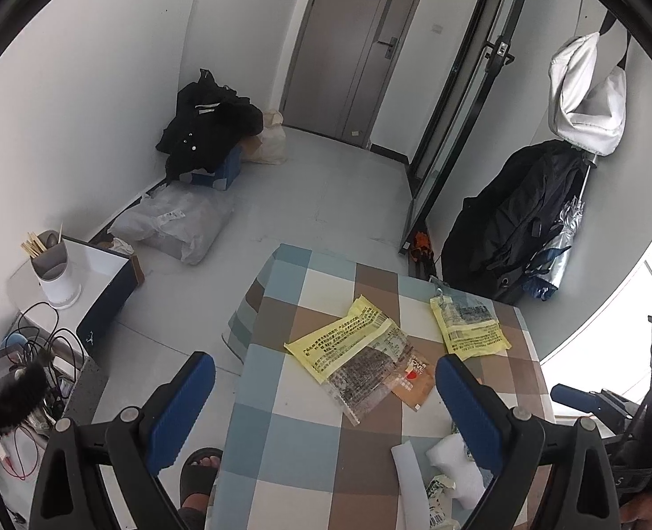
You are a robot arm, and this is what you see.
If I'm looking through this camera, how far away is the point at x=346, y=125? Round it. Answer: Its depth is about 88 in.
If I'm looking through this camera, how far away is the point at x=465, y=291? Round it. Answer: Its depth is about 22 in.
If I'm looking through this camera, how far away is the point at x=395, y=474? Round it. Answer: Its depth is about 8 in.
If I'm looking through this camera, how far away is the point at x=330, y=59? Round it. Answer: Its depth is about 73 in.
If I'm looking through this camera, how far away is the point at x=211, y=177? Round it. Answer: Its depth is about 46 in.
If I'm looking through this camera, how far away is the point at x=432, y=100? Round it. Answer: Its depth is about 75 in.
